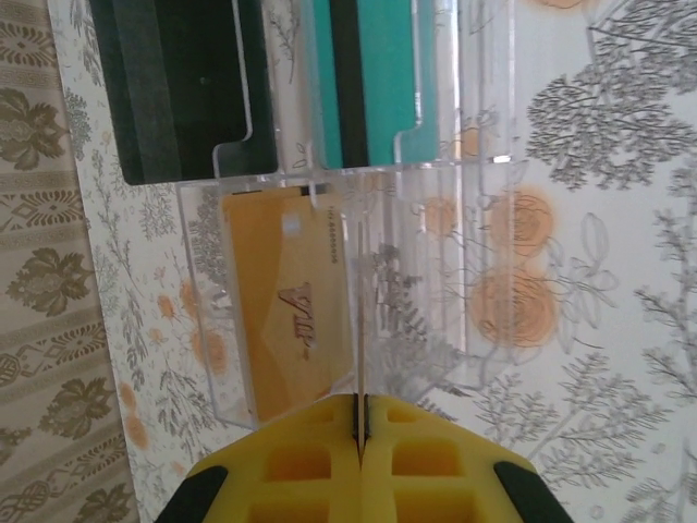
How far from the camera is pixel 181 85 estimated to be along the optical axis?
14.4 cm

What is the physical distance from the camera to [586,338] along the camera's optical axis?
188 millimetres

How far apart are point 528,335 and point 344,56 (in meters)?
0.147

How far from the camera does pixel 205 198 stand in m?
0.298

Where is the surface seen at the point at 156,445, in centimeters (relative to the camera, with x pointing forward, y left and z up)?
(42.1, 19.6, -18.3)

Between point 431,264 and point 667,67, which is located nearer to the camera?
point 667,67

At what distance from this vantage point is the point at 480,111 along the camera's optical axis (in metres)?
0.189

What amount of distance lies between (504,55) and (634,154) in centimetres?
6.6

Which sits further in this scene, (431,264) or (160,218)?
(160,218)

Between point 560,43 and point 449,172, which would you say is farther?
point 449,172

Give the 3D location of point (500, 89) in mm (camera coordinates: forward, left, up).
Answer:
(183, -64, 75)

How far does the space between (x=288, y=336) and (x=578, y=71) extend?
157mm

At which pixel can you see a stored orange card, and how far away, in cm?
(278, 311), 16.8 cm

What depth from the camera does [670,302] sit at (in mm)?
168

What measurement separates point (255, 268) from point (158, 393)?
0.994 ft

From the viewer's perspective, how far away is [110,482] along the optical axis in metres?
0.491

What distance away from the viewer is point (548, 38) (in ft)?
0.556

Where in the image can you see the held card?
(358, 328)

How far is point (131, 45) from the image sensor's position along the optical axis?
0.458ft
